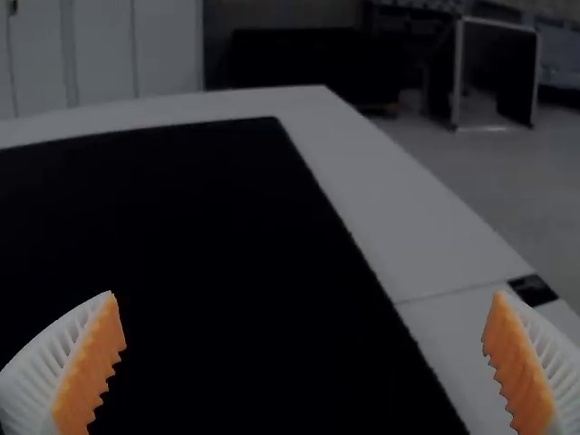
**Question:** Find the real distance, not the image one, between the surface at (x=423, y=142) and the surface at (x=478, y=52). Tell me briefly.
**Answer:** ~110 centimeters

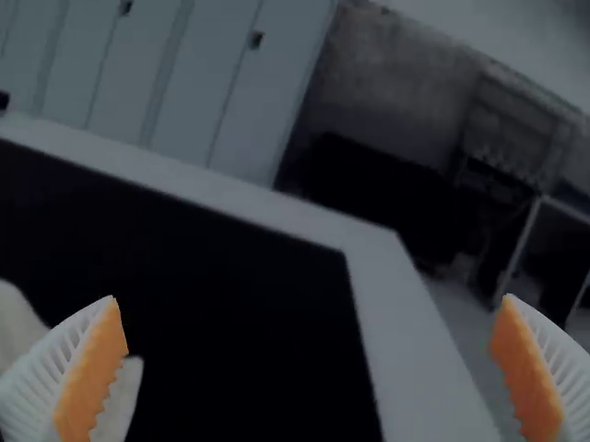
**Question:** Find the real distance, not the image one, between the surface at (x=87, y=102) and the surface at (x=317, y=75). Tell me briefly.
**Answer:** ~167 centimeters

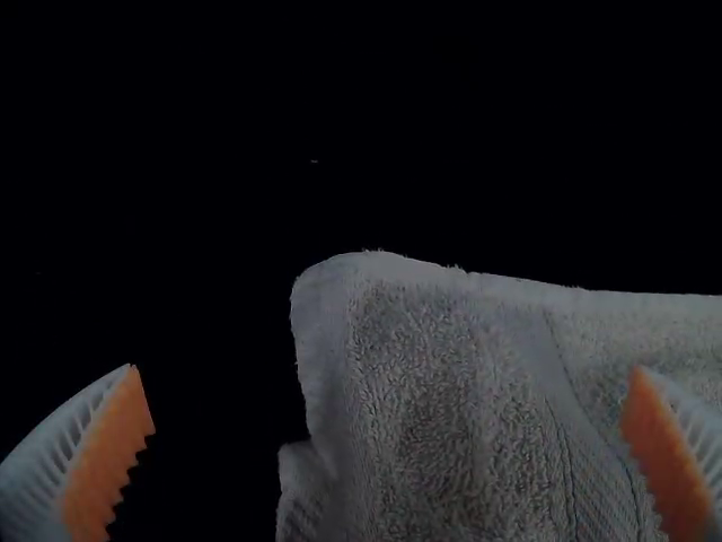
**Question:** Find the real distance, not the image one, between the surface at (x=88, y=478) and the surface at (x=431, y=272). Tell me briefly.
**Answer:** ~12 centimeters

